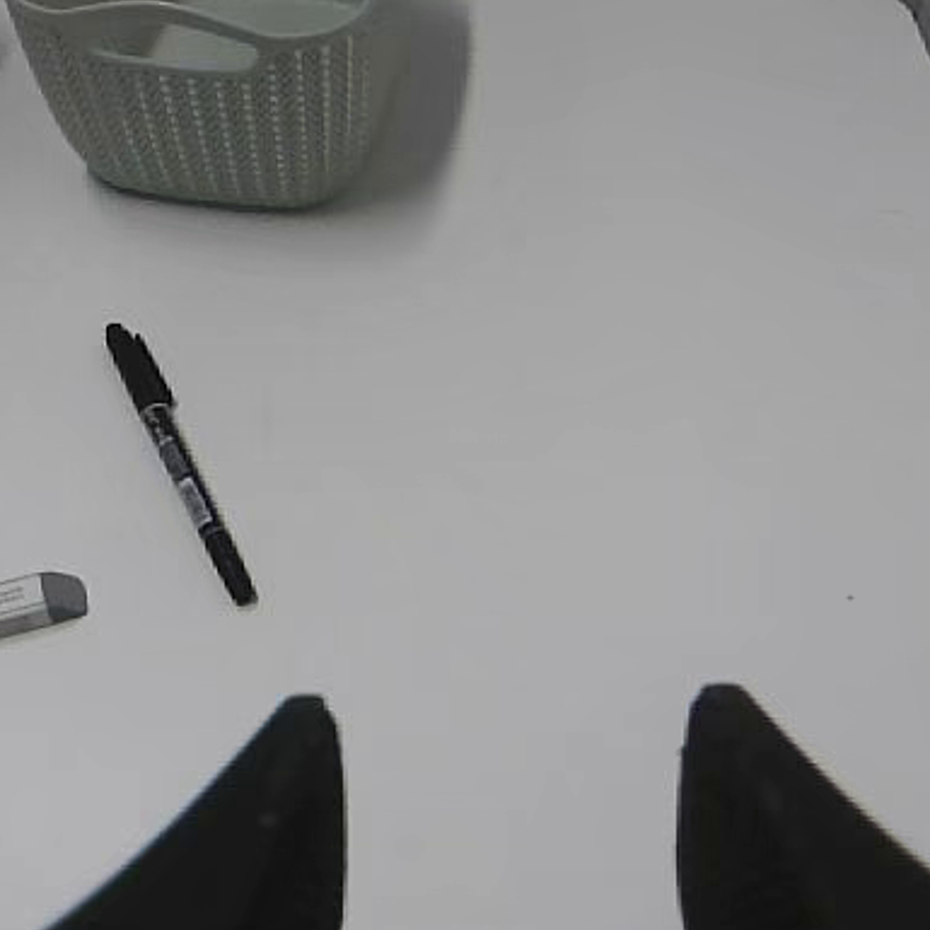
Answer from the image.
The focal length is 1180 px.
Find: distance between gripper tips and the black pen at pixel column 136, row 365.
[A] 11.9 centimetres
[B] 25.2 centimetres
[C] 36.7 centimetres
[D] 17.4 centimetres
[C] 36.7 centimetres
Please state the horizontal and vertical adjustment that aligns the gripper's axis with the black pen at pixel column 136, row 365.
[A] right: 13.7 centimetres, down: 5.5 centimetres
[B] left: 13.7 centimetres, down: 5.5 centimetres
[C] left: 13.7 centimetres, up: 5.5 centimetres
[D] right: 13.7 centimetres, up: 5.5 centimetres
[B] left: 13.7 centimetres, down: 5.5 centimetres
